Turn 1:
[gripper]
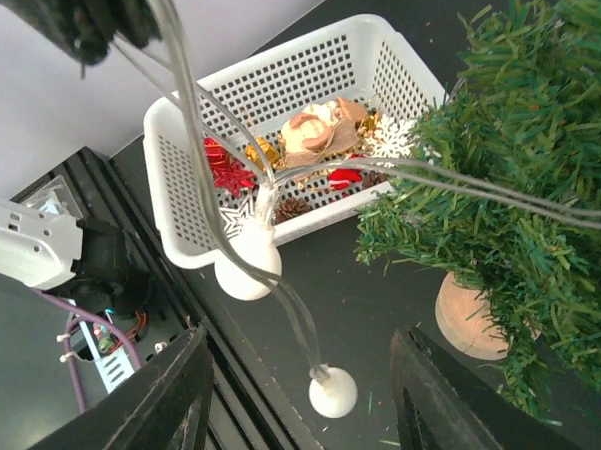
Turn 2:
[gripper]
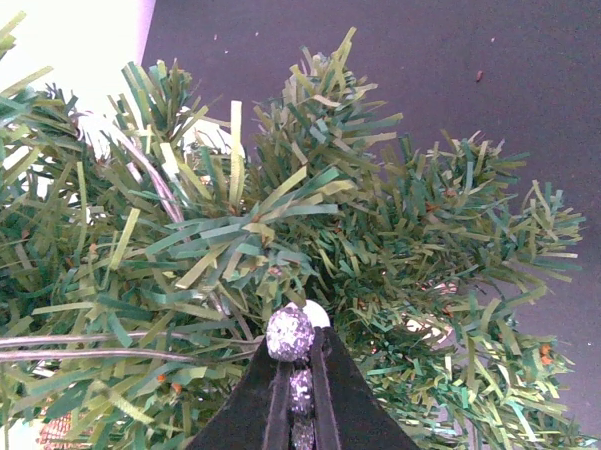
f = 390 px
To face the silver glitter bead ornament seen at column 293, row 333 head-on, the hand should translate 0.2 centimeters left and 2.0 centimeters up.
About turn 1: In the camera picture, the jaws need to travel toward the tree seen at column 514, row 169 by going up.
